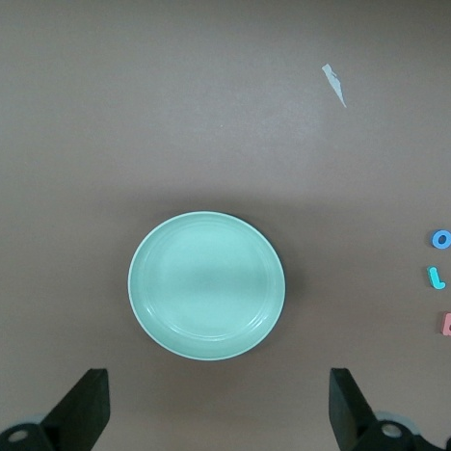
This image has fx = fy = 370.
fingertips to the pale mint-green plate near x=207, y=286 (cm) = 33.0
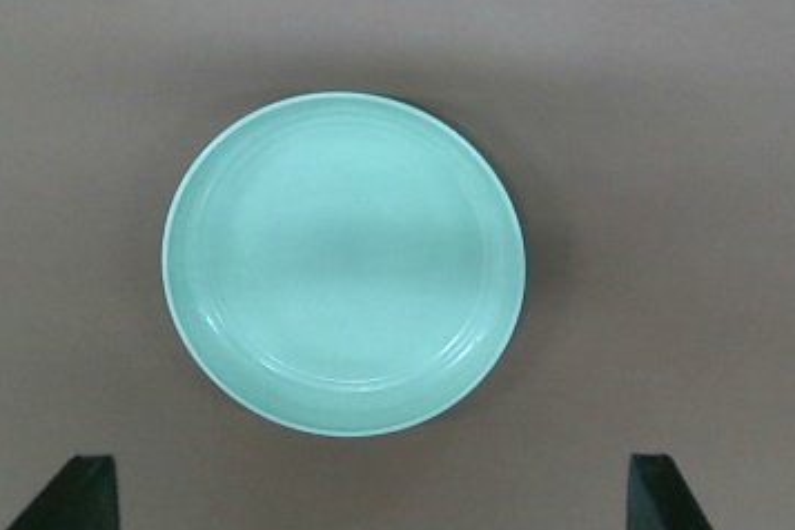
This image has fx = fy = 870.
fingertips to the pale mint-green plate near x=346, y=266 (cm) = 33.0
